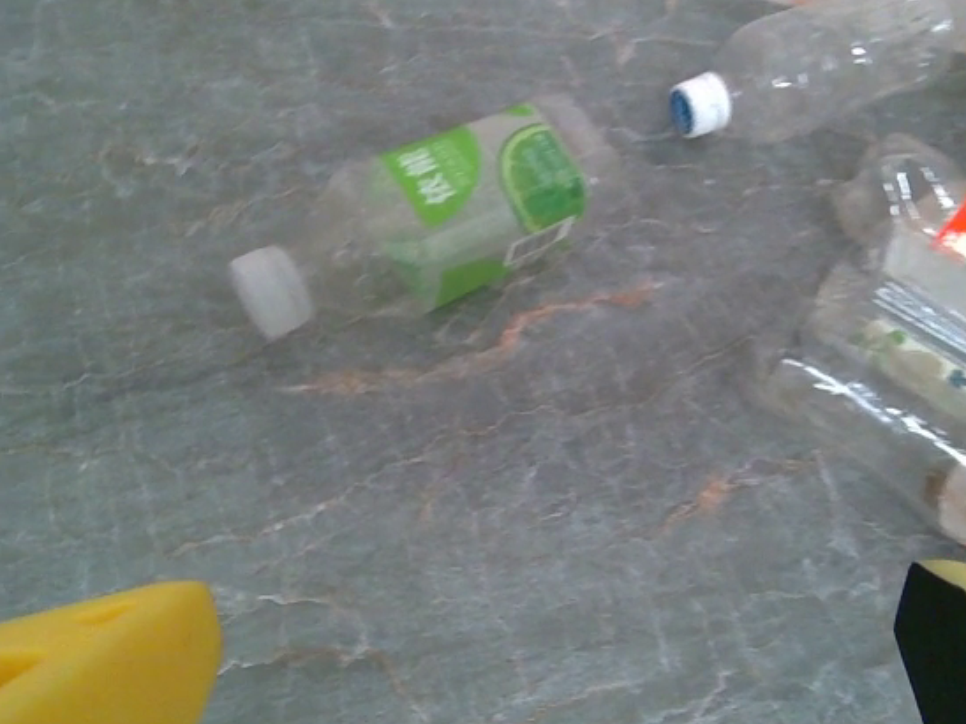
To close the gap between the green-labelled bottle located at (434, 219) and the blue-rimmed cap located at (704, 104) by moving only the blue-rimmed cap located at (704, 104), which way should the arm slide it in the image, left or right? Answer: left
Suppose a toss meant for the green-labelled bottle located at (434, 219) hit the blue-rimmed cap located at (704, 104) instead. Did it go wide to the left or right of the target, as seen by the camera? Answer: right
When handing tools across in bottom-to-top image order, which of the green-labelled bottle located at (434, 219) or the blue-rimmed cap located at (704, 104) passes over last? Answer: the blue-rimmed cap
